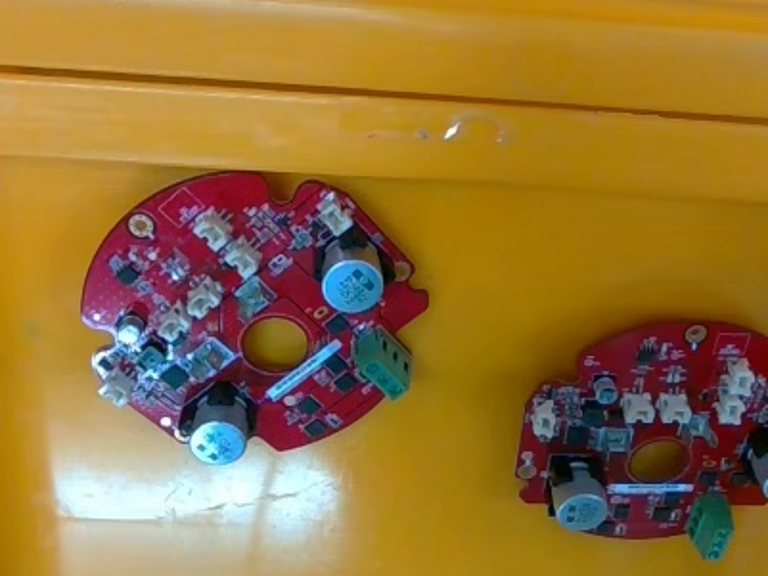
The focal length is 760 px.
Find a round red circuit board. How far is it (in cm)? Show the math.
Position in the image: (234, 243)
Edge pixels: (85, 289), (399, 327)
Apparent span = √((399 - 85)² + (327 - 289)²) = 316 px
Real span ≈ 8.6 cm
Depth = focal length × real span / apparent span = 760 × 8.6 / 316 = 20.7 cm
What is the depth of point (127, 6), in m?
0.128
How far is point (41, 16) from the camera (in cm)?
12.8
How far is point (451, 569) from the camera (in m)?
0.263
